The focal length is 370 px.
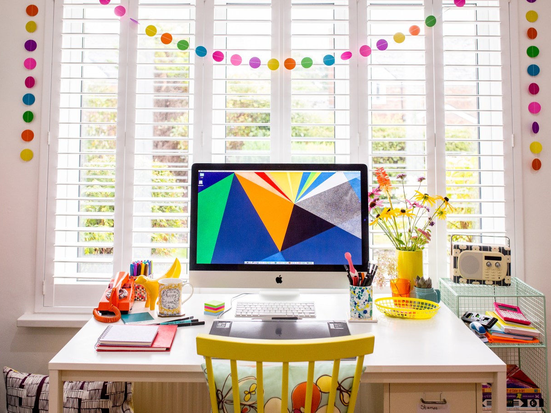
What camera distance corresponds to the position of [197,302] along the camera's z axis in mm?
1520

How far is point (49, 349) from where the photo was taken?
171cm

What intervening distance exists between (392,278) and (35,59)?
191cm

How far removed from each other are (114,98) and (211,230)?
0.87 meters

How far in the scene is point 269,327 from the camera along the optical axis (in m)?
1.21

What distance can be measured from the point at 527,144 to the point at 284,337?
4.69ft

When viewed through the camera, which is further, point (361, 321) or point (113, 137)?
point (113, 137)

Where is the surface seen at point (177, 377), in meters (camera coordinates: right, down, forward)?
(-0.26, 0.46, 1.01)

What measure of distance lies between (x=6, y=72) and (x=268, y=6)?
1.26 metres

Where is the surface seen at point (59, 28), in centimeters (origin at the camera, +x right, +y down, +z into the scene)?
(-100, -83, 174)

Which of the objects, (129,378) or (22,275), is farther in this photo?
(22,275)

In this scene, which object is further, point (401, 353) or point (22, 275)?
point (22, 275)

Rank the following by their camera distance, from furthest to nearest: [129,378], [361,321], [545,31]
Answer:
[545,31] > [361,321] > [129,378]

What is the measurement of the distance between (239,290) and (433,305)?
82cm

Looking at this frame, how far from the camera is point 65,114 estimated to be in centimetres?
179

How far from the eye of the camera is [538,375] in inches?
60.9

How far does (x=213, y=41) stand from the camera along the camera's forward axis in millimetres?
1758

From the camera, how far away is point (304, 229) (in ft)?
4.72

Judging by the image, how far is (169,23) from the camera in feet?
5.87

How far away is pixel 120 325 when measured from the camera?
1202 millimetres

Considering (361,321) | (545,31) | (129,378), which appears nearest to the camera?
(129,378)

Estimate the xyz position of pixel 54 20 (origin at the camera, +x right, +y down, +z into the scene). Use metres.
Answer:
(-1.02, -0.86, 1.74)

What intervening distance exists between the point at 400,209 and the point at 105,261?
133cm
